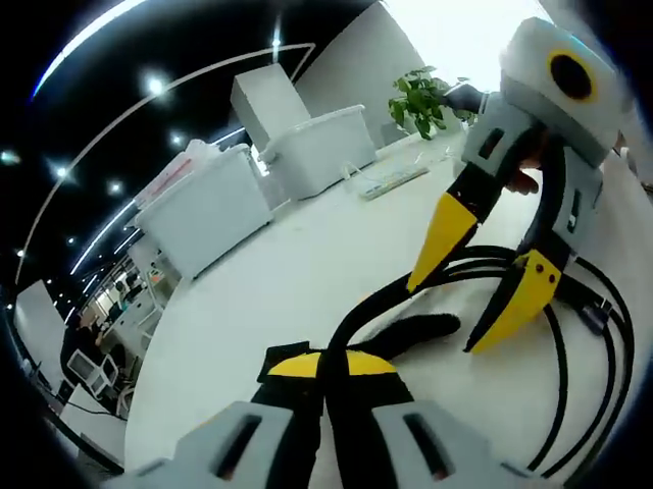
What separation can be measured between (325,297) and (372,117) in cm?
331.5

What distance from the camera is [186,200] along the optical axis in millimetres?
507

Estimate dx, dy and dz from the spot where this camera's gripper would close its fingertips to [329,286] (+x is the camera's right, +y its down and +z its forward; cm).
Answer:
(-0.2, -1.2, 8.8)

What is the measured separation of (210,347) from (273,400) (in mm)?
208

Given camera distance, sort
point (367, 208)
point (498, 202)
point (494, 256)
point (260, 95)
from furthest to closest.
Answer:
point (260, 95) → point (367, 208) → point (498, 202) → point (494, 256)

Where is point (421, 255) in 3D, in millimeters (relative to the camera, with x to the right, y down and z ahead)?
(41, 3, 95)

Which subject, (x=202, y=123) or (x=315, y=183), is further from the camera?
(x=202, y=123)

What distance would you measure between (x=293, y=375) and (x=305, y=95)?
15.393 ft

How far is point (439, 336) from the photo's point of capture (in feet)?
0.348

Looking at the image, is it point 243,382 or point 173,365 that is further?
point 173,365

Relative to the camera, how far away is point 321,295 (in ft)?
0.670

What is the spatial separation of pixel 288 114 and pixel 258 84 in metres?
0.683

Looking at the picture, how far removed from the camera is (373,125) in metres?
2.864

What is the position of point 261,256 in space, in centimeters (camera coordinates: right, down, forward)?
(-14.7, 1.7, 41.9)

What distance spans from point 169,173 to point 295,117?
2599 mm

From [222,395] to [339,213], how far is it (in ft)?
1.168

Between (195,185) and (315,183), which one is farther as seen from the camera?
(315,183)

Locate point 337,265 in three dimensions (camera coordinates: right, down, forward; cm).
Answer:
(0.3, 1.9, 24.1)

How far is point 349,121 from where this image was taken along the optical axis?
701mm

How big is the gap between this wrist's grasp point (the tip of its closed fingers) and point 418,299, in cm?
6.6

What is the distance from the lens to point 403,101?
749 millimetres

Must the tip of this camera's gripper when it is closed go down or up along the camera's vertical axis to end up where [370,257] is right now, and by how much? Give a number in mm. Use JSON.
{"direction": "up", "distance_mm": 41}

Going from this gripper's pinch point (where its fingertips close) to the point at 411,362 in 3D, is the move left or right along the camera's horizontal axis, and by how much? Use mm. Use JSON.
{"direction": "right", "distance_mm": 46}

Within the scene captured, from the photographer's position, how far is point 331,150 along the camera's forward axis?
69.5 centimetres

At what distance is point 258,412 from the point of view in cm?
4.9

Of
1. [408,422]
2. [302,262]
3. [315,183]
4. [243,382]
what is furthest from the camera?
[315,183]

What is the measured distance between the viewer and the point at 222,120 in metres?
3.626
